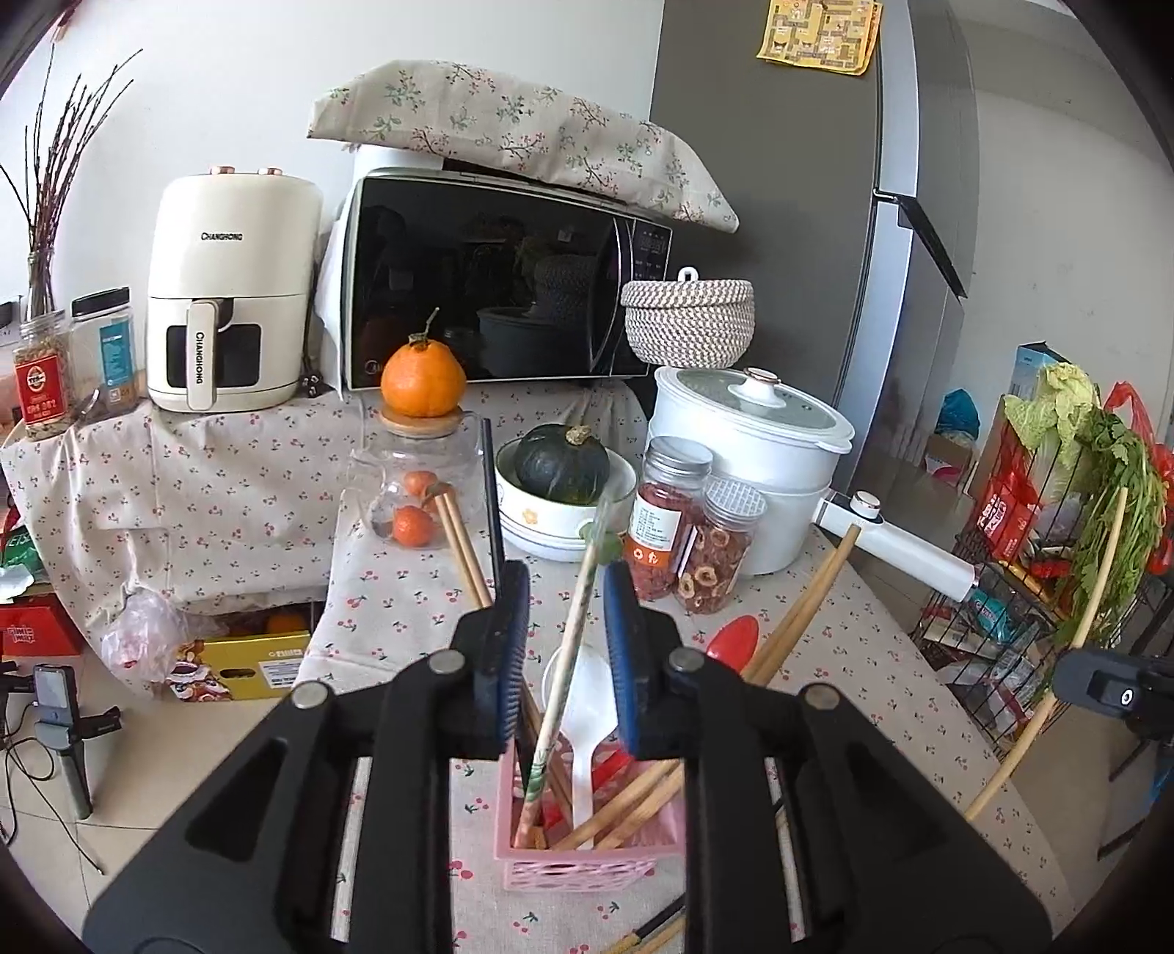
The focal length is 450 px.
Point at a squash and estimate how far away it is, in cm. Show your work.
Location: (560, 465)
Edge pixels: (515, 461), (610, 468)
Size in the image = √((610 - 515)² + (468 - 461)²) = 95 px
Physical size ≈ 9.5 cm
Depth = focal length · physical size / size in the image = 450 · 9.5 / 95 = 45.0 cm
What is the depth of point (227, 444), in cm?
42.4
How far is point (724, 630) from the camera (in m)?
0.185
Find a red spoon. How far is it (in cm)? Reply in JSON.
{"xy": [735, 641], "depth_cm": 17.7}
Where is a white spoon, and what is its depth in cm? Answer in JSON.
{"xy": [588, 717], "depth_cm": 17.8}
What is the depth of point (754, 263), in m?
0.670
